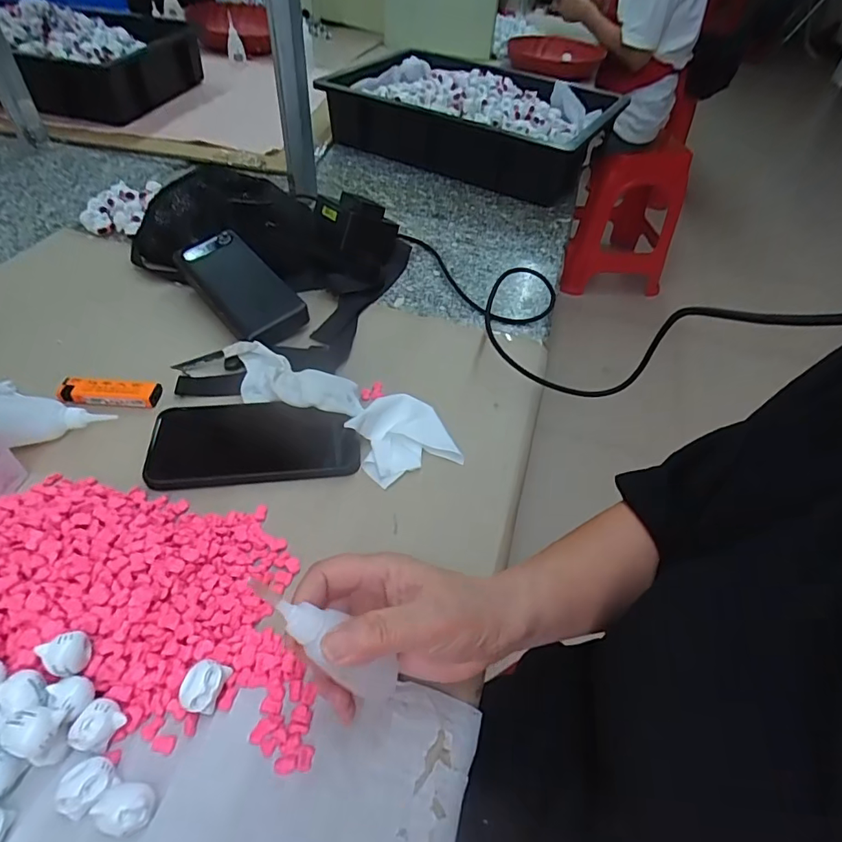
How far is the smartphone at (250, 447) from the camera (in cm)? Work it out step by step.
Edge pixels: (145, 455), (360, 440)
Physical size parallel to the image plane ≈ 17.6 cm
Apparent size = √((360 − 145)² + (455 − 440)²) = 216 px
Focal length ≈ 500 px
Depth = focal length × physical size / apparent size = 500 × 17.6 / 216 = 40.7 cm
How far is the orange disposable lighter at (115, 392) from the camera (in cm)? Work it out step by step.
Edge pixels: (57, 389), (161, 394)
Physical size parallel to the image plane ≈ 9.2 cm
Apparent size = √((161 − 57)² + (394 − 389)²) = 104 px
Depth = focal length × physical size / apparent size = 500 × 9.2 / 104 = 44.2 cm
